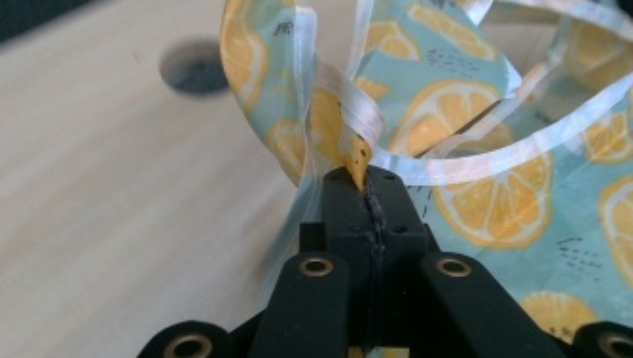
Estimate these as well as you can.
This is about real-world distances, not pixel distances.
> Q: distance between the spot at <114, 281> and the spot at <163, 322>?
roughly 0.029 metres
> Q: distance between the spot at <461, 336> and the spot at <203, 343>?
roughly 0.036 metres
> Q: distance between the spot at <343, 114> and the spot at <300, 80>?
roughly 0.020 metres
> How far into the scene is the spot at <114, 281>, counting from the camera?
roughly 0.181 metres
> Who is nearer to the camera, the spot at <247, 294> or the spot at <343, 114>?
the spot at <343, 114>
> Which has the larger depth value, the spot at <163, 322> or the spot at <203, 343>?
the spot at <163, 322>
